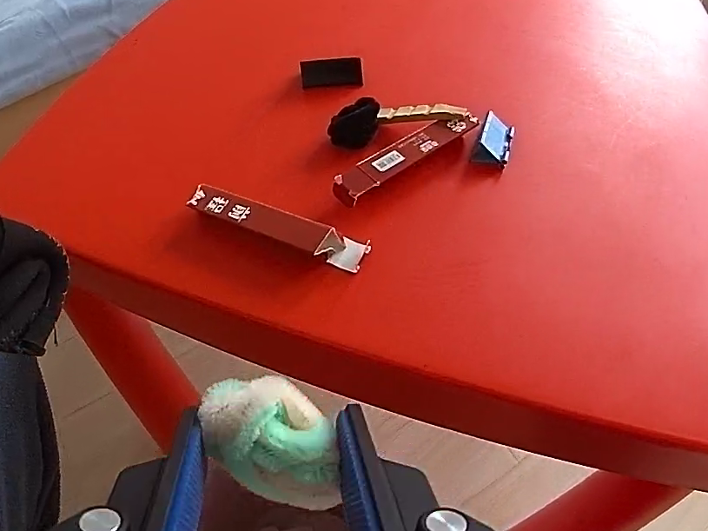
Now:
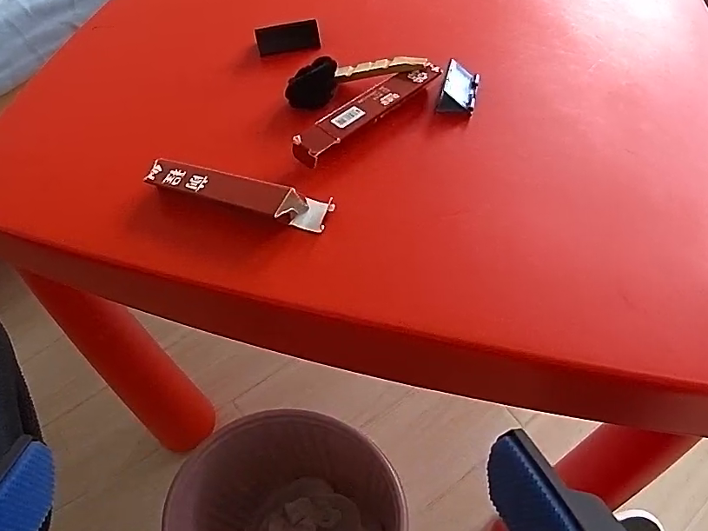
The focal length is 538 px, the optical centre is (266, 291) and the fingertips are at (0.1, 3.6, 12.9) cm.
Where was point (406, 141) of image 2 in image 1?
[441, 188]
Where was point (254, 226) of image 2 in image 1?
[292, 260]
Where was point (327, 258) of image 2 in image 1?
[360, 297]
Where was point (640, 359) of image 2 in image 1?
[640, 414]
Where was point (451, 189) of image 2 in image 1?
[480, 238]
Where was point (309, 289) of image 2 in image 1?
[341, 326]
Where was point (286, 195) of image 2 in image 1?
[326, 234]
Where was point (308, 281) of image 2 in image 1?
[341, 318]
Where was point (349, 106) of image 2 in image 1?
[390, 150]
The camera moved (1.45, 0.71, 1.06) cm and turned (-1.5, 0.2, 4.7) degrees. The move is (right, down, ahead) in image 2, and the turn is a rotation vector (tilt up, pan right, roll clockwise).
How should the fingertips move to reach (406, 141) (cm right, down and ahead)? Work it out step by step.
Same point in image 1: (441, 188)
Lens distortion: small
With the camera's turn undone = (441, 188) rotated by (1.5, -0.2, -4.7) degrees = (430, 159)
Parallax in x = 430 - 406 = 24 px
Pixels from centre = 430 - 266 = 164 px
Depth = (focal length × move right - pixels from centre × move ahead) / parallax = (538 × 1.45 - 164 × 1.06) / 24 = (780.1 - 173.84) / 24 = 606.26 / 24 = 25.3 cm
Right of the camera ≈ 6.9 cm
Down from the camera ≈ -7.4 cm
From the fingertips = (right, down, depth) - fingertips = (6.9, -7.4, 25.3) - (0.1, 3.6, 12.9) = (6.8, -11.0, 12.4) cm
If I closed now, would that point be between the fingertips? no
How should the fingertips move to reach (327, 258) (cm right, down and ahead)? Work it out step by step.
Same point in image 1: (360, 297)
Lens distortion: small
With the camera's turn undone = (360, 297) rotated by (1.5, -0.2, -4.7) degrees = (358, 275)
Parallax in x = 358 - 327 = 31 px
Pixels from centre = 358 - 266 = 92 px
Depth = (focal length × move right - pixels from centre × move ahead) / parallax = (538 × 1.45 - 92 × 1.06) / 31 = (780.1 - 97.52) / 31 = 682.58 / 31 = 22.0 cm
Right of the camera = (x - centre x) × depth / focal length = (327 - 266) × 22.0 / 538 = 2.5 cm
Down from the camera = (y - centre y) × depth / focal length = (258 - 291) × 22.0 / 538 = -1.3 cm
From the fingertips = (right, down, depth) - fingertips = (2.5, -1.3, 22.0) - (0.1, 3.6, 12.9) = (2.4, -4.9, 9.1) cm
If I closed now, would that point be between the fingertips? no
